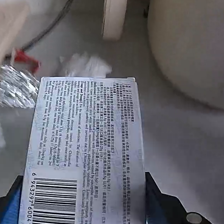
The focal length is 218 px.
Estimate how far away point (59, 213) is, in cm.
9.9
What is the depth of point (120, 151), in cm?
11.4
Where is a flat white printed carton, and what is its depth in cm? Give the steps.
Location: (86, 161)
Edge pixels: (25, 166), (144, 168)
Size in the image = √((144 − 25)² + (168 − 166)²) = 119 px
Real size ≈ 6.3 cm
Distance from the camera = focal length × real size / size in the image = 218 × 6.3 / 119 = 11.5 cm
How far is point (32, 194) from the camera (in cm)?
10.5
